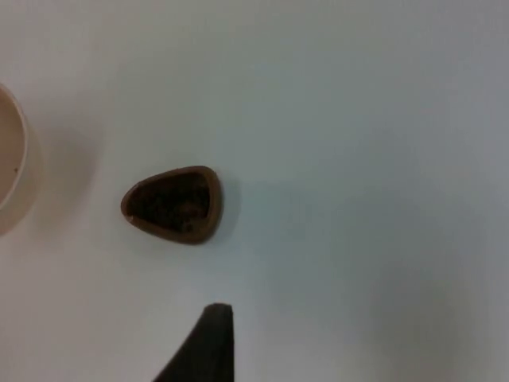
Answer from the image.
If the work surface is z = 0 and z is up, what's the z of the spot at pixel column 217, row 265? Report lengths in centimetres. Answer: 0.0
